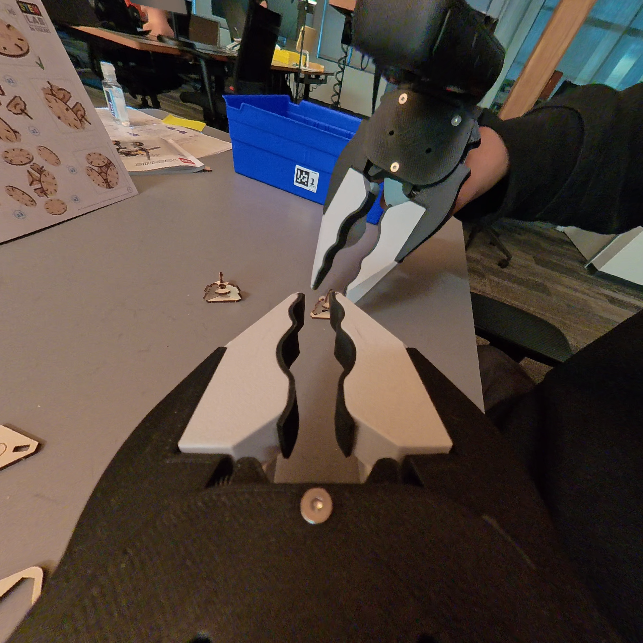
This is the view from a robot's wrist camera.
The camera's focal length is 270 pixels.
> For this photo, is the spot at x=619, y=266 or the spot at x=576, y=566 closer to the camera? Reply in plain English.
The spot at x=576, y=566, by the look of it.
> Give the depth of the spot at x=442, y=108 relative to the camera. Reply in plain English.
It's about 170 millimetres away.
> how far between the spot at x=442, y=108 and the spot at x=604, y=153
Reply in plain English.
The distance is about 174 millimetres.
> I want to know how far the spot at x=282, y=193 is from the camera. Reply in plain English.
Somewhere near 451 millimetres.
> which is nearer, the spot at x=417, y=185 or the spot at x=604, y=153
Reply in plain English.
The spot at x=417, y=185 is nearer the lens.
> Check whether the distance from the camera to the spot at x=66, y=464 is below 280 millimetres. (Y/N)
Y.
